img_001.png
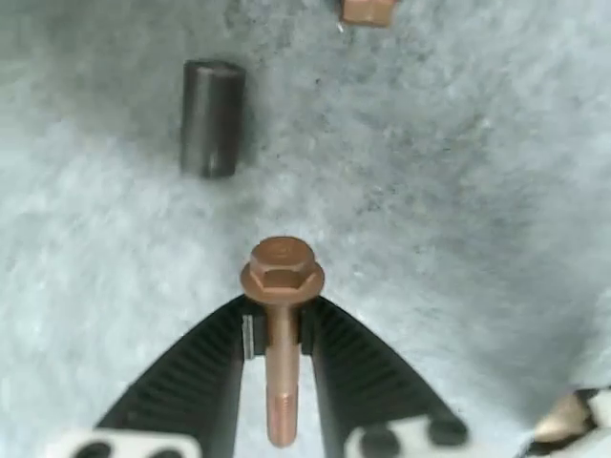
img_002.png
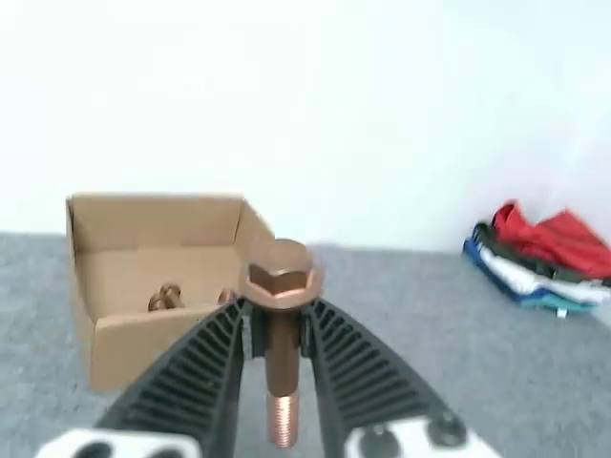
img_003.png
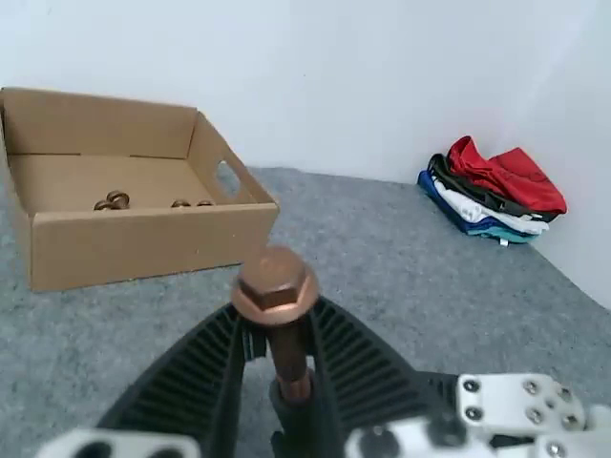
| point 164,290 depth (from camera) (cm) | 34.5 |
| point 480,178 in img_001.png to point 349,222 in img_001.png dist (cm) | 5.1 |
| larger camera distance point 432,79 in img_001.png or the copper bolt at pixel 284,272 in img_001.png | point 432,79 in img_001.png |
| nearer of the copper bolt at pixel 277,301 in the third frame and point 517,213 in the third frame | copper bolt at pixel 277,301 in the third frame |
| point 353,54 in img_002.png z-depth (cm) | 49.3 |
